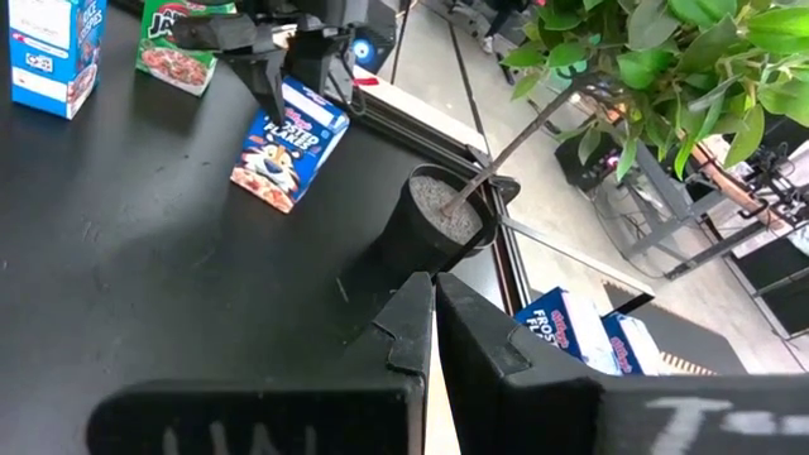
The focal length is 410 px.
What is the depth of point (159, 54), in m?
0.456
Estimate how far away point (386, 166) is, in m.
0.618
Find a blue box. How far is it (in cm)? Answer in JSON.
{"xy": [287, 149], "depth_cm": 40.1}
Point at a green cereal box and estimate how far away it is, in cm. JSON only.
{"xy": [181, 67], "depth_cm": 46.6}
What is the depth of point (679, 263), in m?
3.340
